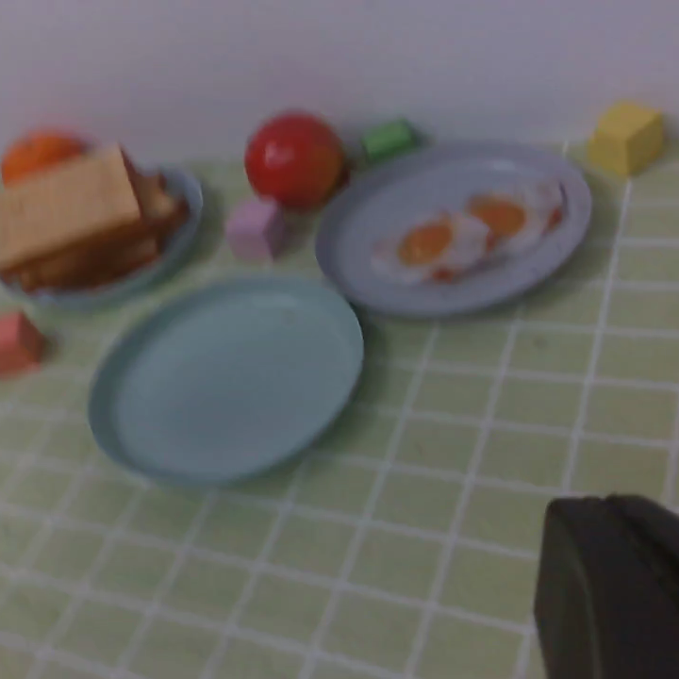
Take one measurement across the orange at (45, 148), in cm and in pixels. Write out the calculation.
Real size ≈ 7.1 cm
Edge pixels: (1, 167), (73, 137)
Apparent size = sqrt((73 - 1)^2 + (167 - 137)^2) = 78 px
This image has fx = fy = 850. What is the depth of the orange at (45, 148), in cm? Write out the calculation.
Distance = focal length * real size / apparent size = 850 * 7.1 / 78 = 77.4 cm
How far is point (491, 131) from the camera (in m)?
0.652
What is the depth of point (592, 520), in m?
0.101
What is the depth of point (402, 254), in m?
0.591
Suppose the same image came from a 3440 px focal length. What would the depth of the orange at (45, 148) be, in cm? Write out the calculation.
Distance = focal length * real size / apparent size = 3440 * 7.1 / 78 = 313.1 cm
